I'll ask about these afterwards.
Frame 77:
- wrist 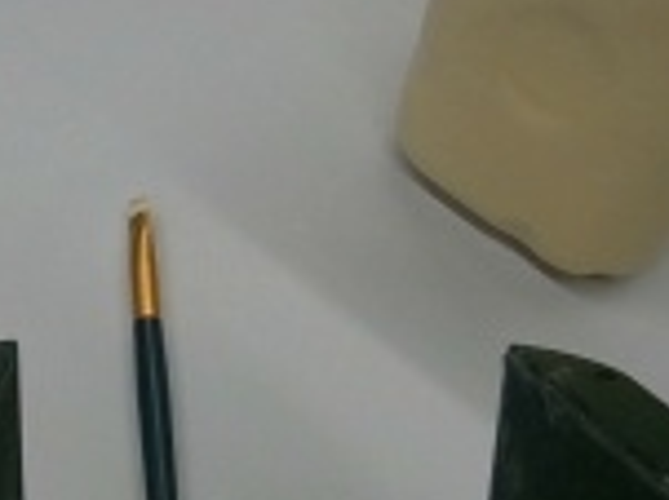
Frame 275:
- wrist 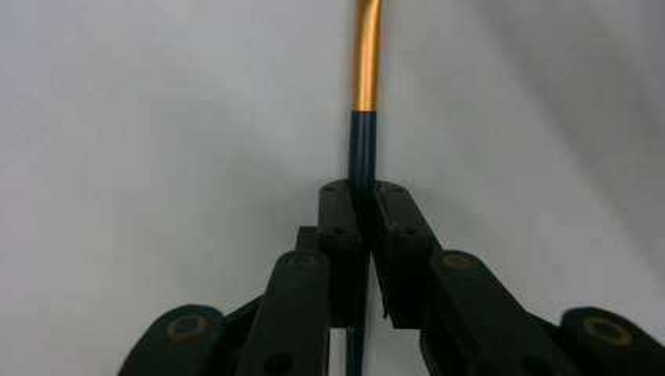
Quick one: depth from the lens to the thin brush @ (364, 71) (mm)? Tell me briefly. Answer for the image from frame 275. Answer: 95 mm, roughly.
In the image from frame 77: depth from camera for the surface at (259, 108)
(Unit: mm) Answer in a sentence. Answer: The depth is 305 mm.
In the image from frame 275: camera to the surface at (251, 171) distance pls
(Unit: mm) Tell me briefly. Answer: Close to 106 mm.
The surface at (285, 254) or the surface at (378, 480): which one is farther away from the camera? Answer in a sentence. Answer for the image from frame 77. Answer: The surface at (285, 254) is the more distant one.
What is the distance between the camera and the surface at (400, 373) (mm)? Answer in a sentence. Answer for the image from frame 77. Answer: The surface at (400, 373) sits about 254 mm away.
